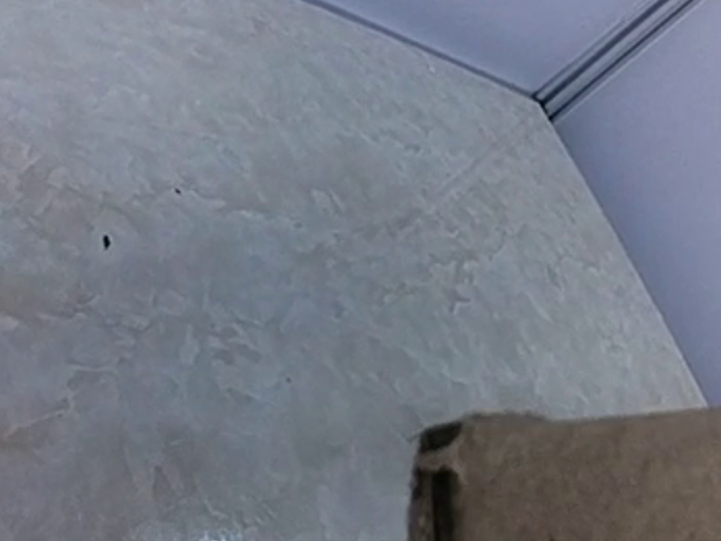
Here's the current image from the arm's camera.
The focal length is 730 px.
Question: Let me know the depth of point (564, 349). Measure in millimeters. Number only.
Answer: 486

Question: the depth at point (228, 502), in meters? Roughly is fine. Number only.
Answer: 0.26

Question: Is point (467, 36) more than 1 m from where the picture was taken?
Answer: No.

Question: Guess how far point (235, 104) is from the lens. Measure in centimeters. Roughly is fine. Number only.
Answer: 40

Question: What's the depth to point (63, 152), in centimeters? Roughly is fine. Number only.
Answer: 30

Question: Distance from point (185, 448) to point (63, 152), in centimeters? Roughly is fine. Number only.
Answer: 14

